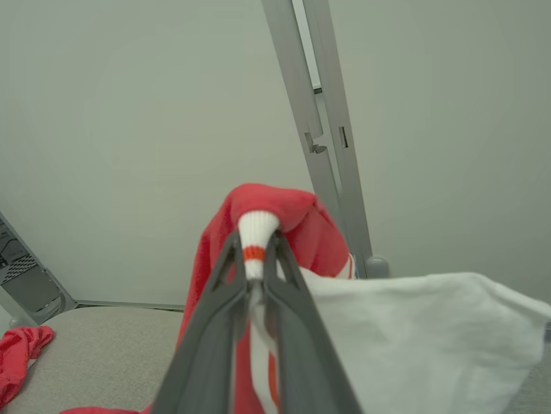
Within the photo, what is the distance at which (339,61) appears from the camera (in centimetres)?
47.9

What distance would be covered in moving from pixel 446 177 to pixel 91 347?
1.911ft

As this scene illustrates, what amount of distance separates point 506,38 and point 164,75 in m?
0.480

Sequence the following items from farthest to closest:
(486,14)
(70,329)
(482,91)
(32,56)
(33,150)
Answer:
(33,150) → (32,56) → (70,329) → (482,91) → (486,14)

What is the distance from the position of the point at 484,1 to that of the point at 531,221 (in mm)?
317

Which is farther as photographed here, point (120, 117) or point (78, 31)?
point (120, 117)

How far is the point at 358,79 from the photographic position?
48.3 cm

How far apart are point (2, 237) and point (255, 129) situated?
1849mm

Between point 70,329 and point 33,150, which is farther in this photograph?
point 33,150

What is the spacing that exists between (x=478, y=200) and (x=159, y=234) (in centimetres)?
64.5

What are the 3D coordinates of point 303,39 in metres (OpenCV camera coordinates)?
(0.039, -0.233, 0.479)

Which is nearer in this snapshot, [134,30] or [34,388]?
[34,388]

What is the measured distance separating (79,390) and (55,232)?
2.269 feet

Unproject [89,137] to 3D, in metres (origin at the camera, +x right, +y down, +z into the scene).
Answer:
(-0.398, -0.148, 0.687)

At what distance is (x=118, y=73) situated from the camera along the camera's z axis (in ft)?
1.910

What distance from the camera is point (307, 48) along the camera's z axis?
48.4cm

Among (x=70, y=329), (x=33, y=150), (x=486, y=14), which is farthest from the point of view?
(x=33, y=150)

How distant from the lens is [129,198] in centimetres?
75.6

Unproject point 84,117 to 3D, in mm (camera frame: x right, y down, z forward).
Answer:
(-392, -185, 660)

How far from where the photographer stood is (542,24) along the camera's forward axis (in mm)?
395

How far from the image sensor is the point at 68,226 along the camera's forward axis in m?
0.894

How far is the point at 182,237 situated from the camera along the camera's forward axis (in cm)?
77.5

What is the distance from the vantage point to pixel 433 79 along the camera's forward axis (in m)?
0.458
